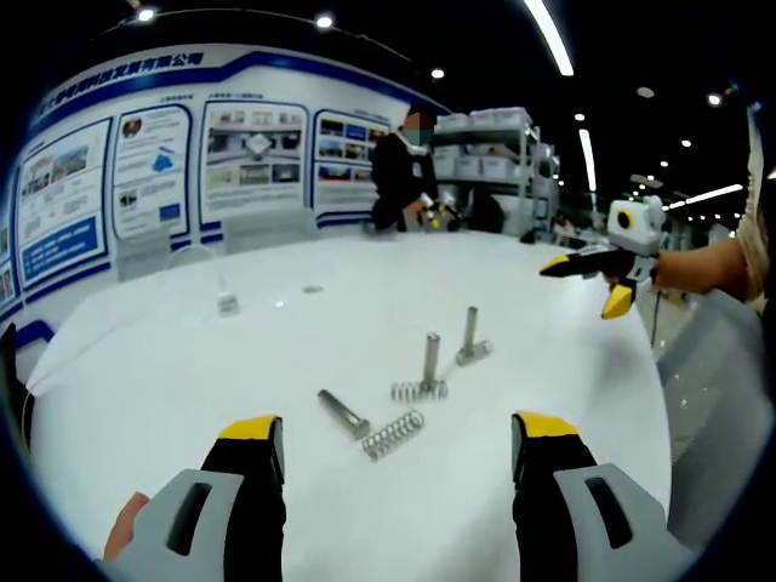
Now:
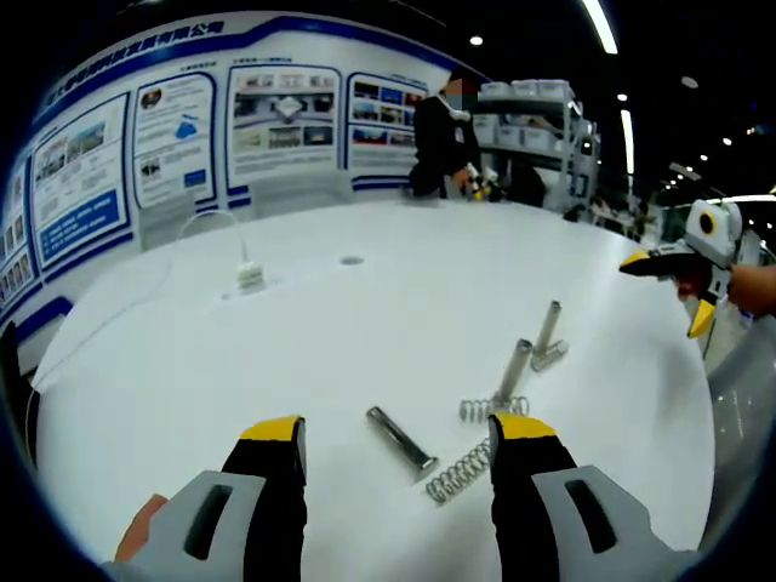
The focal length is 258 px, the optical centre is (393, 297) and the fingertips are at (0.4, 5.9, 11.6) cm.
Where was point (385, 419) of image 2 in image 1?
[331, 397]
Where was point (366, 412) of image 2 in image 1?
[316, 394]
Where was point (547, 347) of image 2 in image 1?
[472, 345]
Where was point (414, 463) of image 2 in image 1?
[352, 427]
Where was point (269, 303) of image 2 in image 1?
[242, 324]
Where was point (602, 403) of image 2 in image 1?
[524, 387]
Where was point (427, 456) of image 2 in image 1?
[361, 420]
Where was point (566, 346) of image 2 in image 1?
[492, 344]
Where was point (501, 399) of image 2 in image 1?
[425, 383]
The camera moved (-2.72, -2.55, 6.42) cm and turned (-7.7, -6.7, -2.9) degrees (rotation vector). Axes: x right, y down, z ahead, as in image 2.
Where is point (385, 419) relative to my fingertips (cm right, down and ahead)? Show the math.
In image 1: (331, 397)
Lens distortion: small
With the camera's turn undone = (331, 397) rotated by (7.7, 6.7, 2.9) degrees = (360, 355)
Parallax in y = 355 - 419 = -64 px
Pixels from centre = 355 - 297 = 58 px
Depth = (focal length · move down - pixels from centre · move ahead) / parallax = (258 · (-2.55) - 58 · 6.42) / (-64) = (-657.9 - 372.36) / (-64) = -1030.26 / (-64) = 16.1 cm
Right of the camera ≈ -0.5 cm
Down from the camera ≈ 8.2 cm
From the fingertips = (right, down, depth) - fingertips = (-0.5, 8.2, 16.1) - (0.4, 5.9, 11.6) = (-0.9, 2.3, 4.5) cm
Is that point where the fingertips would close? no
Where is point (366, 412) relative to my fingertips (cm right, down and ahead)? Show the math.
In image 1: (316, 394)
Lens distortion: small
With the camera's turn undone = (316, 394) rotated by (7.7, 6.7, 2.9) degrees = (347, 351)
Parallax in y = 351 - 412 = -61 px
Pixels from centre = 351 - 297 = 54 px
Depth = (focal length · move down - pixels from centre · move ahead) / parallax = (258 · (-2.55) - 54 · 6.42) / (-61) = (-657.9 - 346.68) / (-61) = -1004.58 / (-61) = 16.5 cm
Right of the camera ≈ -1.8 cm
Down from the camera ≈ 7.9 cm
From the fingertips = (right, down, depth) - fingertips = (-1.8, 7.9, 16.5) - (0.4, 5.9, 11.6) = (-2.2, 2.0, 4.9) cm
Is that point where the fingertips would close? no
